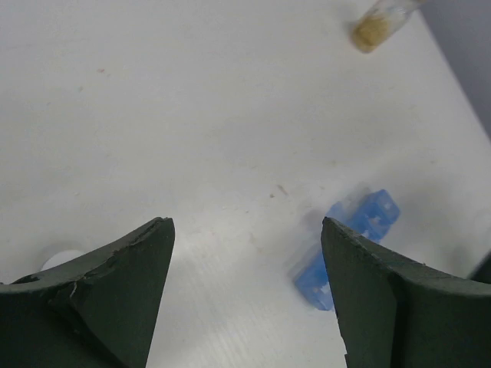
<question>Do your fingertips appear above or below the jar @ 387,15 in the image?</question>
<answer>Below.</answer>
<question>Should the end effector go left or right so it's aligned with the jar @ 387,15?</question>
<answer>Right.</answer>
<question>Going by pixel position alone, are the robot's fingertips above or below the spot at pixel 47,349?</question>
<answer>Above.</answer>
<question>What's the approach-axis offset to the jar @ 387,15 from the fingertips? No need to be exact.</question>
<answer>37 centimeters.</answer>
